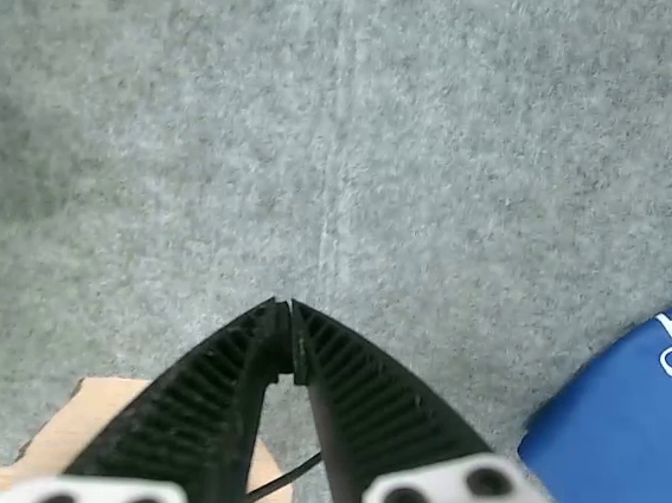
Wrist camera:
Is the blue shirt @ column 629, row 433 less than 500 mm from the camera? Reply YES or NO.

YES.

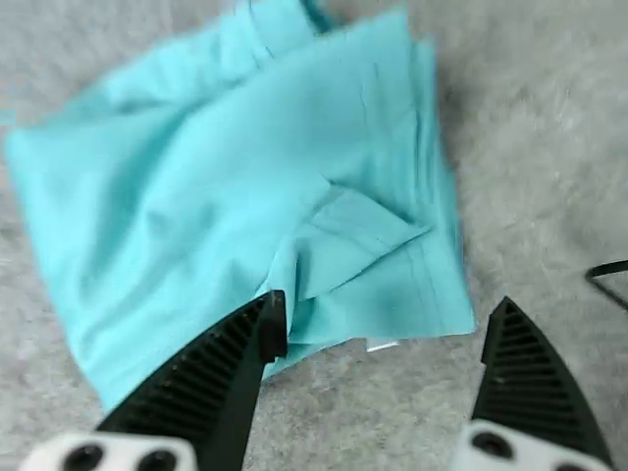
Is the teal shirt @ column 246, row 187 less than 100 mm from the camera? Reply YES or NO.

NO.

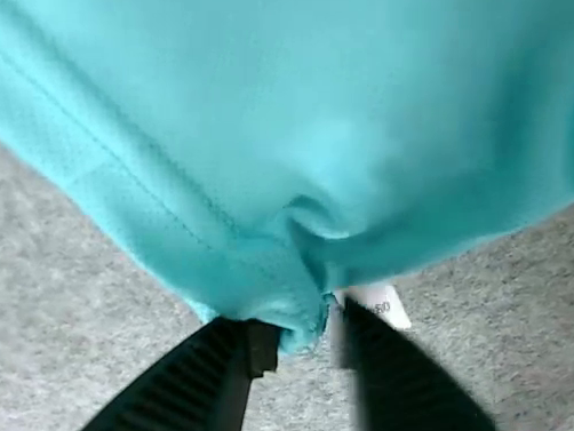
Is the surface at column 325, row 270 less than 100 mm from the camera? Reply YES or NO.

NO.

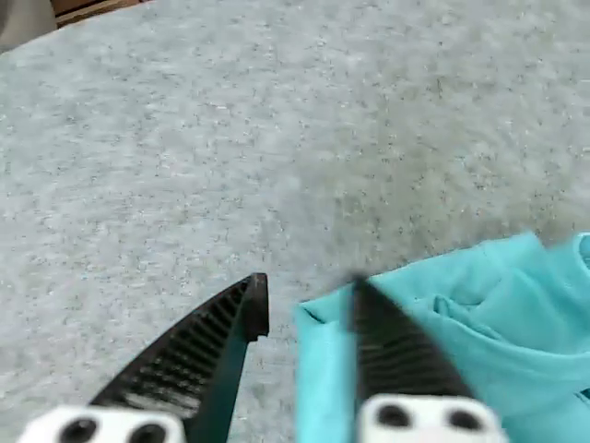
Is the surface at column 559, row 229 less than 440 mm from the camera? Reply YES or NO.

YES.

